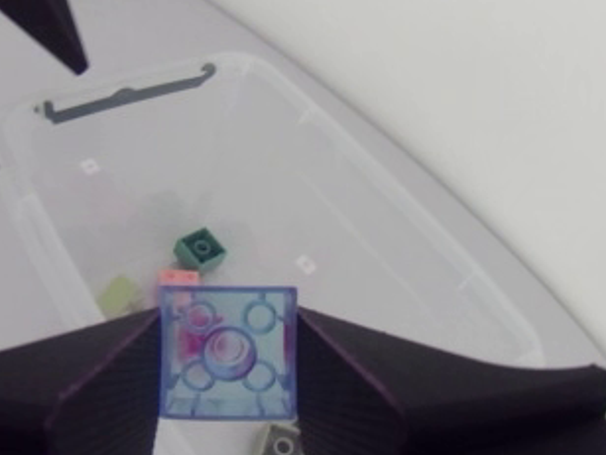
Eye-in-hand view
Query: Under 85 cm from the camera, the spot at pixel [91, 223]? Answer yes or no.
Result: yes
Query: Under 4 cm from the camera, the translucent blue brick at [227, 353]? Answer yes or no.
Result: no
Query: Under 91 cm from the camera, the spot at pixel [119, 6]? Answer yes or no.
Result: yes
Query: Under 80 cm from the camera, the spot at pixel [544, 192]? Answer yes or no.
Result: yes
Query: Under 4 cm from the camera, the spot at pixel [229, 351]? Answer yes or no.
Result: no
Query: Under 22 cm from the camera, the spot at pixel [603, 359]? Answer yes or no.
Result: no
